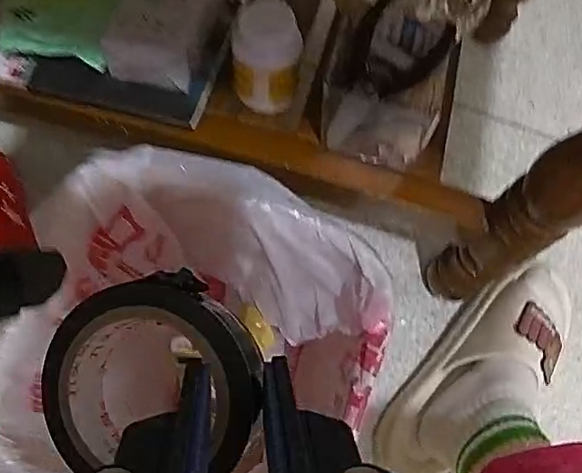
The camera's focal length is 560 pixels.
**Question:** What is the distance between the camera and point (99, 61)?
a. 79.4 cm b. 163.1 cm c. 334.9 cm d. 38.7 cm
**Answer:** d

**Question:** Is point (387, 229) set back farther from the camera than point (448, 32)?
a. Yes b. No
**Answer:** a

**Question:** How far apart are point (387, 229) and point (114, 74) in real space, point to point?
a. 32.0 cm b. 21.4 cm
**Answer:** a

